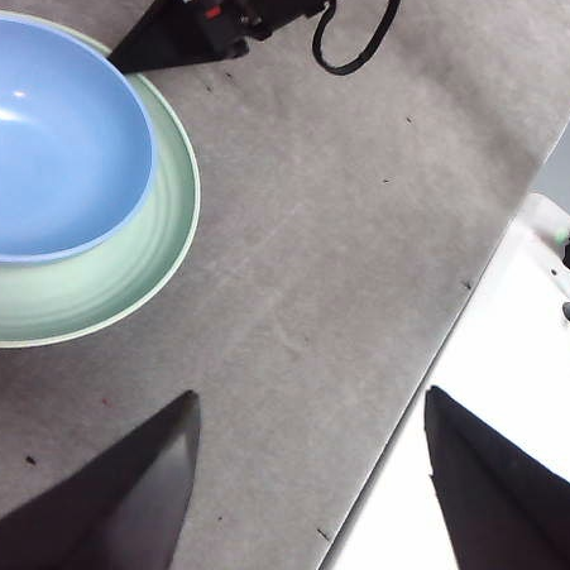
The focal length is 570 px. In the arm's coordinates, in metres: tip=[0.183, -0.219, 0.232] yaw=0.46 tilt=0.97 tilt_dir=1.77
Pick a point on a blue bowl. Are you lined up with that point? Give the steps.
Blue bowl: pixel (28, 153)
Going straight down, the gripper lands at: (171, 536)
Error right in the picture ≈ -0.106 m
Error up in the picture ≈ 0.180 m
Picture right, in the arm's axes = (cos(yaw), sin(yaw)) = (cos(0.46), sin(0.46)) = (0.896, 0.444)
Picture up, in the arm's axes = (-sin(yaw), cos(yaw)) = (-0.444, 0.896)
Move = error right * picture right + error up * picture up = -0.106 * (0.896, 0.444) + 0.180 * (-0.444, 0.896) = (-0.175, 0.114) m
New position = tip + move = (0.183, -0.219) + (-0.175, 0.114) = (0.008, -0.105) m
Length of the move = sqrt((-0.175)^2 + 0.114^2) = 0.209 m
Lined up (within 0.02 m)? 0.209 >= 0.02, so no
